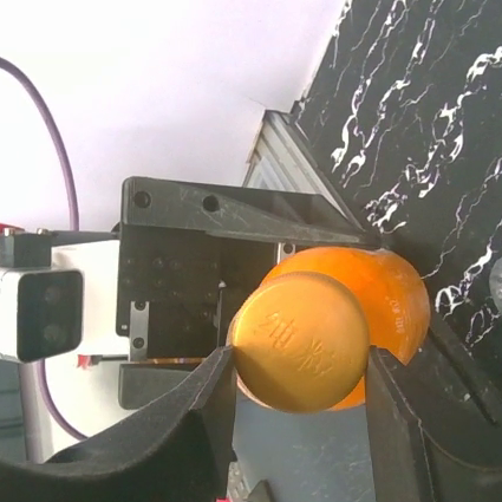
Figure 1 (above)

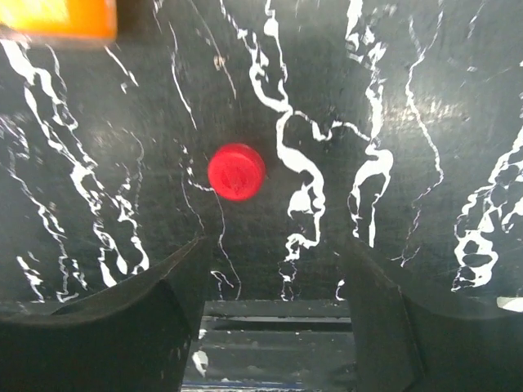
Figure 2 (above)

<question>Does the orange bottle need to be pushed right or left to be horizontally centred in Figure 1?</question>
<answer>Left.</answer>
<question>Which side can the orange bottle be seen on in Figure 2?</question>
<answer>Left.</answer>
